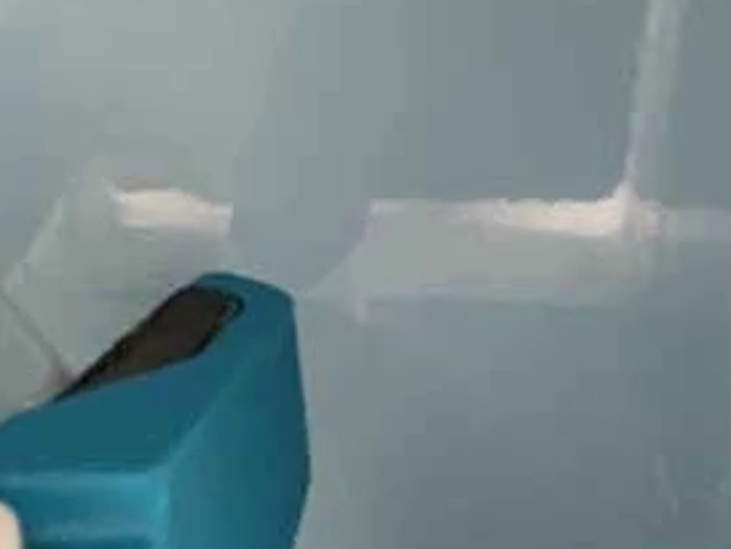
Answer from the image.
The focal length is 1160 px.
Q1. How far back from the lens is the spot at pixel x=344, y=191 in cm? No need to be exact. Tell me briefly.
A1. Maybe 17 cm.

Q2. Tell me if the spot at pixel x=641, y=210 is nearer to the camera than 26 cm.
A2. yes

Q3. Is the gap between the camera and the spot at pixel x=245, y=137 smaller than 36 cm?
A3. yes

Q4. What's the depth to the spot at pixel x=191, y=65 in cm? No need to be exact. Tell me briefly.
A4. About 16 cm from the camera.

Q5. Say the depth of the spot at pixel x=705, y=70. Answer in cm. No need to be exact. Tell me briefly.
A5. Approximately 16 cm.

